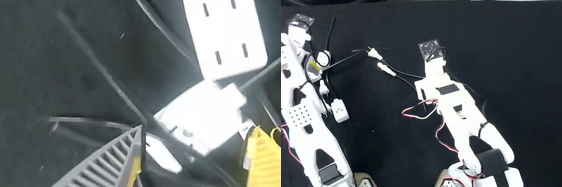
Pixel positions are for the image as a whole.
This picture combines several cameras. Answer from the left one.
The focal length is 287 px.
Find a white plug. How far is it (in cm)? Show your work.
Pixel: (199, 112)
Endpoints: (177, 138), (238, 90)
Size in the image = √((238 - 177)² + (138 - 90)²) = 78 px
Real size ≈ 3.8 cm
Distance from the camera = focal length × real size / size in the image = 287 × 3.8 / 78 = 14.0 cm
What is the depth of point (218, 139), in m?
0.14
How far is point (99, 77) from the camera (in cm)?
15.9
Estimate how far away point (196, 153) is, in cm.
14.3
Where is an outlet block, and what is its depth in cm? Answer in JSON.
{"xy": [225, 14], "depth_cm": 13.9}
